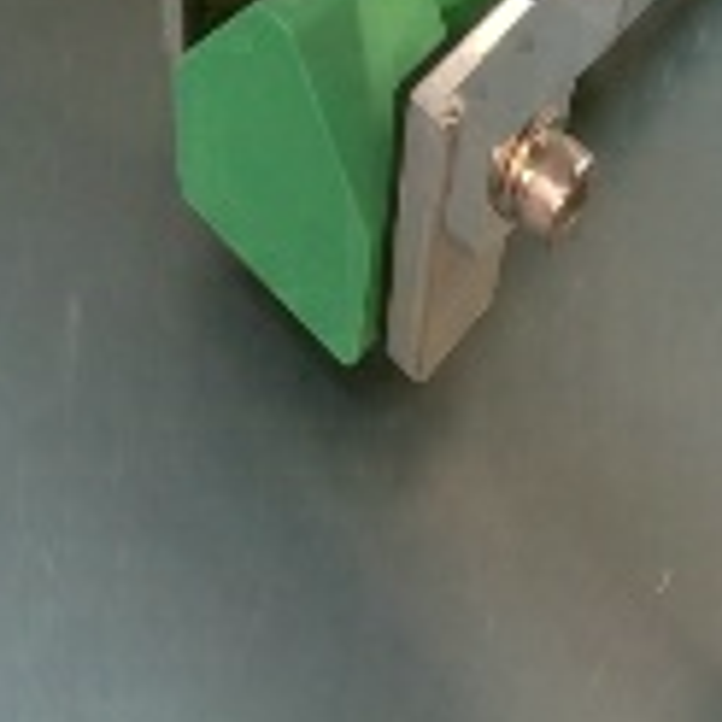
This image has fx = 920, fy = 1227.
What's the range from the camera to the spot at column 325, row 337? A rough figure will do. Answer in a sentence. Seen from the camera, the spot at column 325, row 337 lies at a depth of 141 mm.
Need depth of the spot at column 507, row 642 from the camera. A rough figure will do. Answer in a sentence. The estimated depth of the spot at column 507, row 642 from the camera is 132 mm.
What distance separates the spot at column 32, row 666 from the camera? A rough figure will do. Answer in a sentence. Seen from the camera, the spot at column 32, row 666 lies at a depth of 125 mm.
